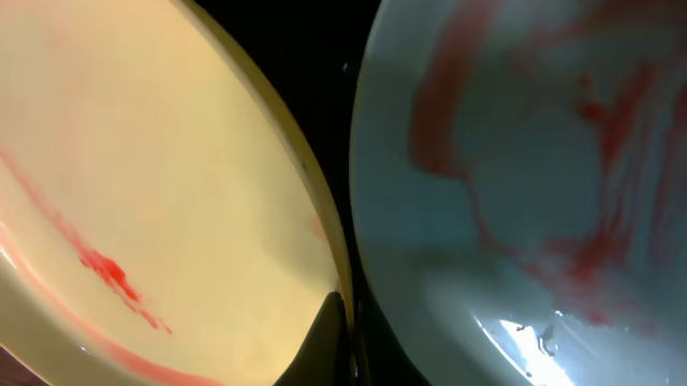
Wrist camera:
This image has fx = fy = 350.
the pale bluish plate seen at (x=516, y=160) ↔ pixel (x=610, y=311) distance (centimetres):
4.8
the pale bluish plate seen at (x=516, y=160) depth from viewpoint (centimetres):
8.8
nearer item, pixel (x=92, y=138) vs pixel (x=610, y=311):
pixel (x=610, y=311)
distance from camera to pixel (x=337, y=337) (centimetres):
6.9
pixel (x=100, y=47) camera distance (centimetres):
10.0
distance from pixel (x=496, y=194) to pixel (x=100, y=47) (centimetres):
11.9
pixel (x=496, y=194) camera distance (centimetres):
9.1
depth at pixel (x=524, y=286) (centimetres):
9.7
